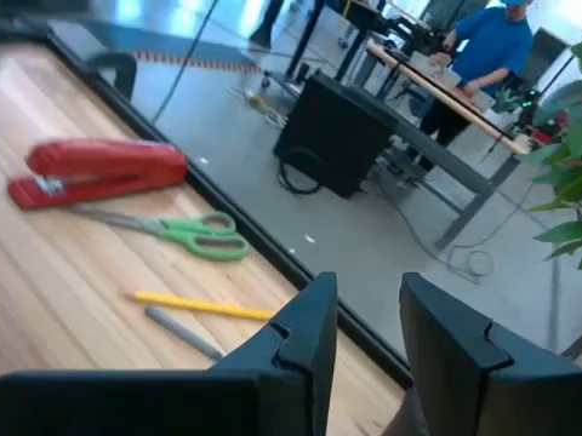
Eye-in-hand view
**With scissors working up from the picture's bottom, which of the slim grey pen at x=183, y=330 or the big red bar-shaped stapler at x=102, y=171 do they reach first?**
The slim grey pen.

**After turning this image 90 degrees to the left, is the slim grey pen at x=183, y=330 in the top or bottom half?**
Bottom.

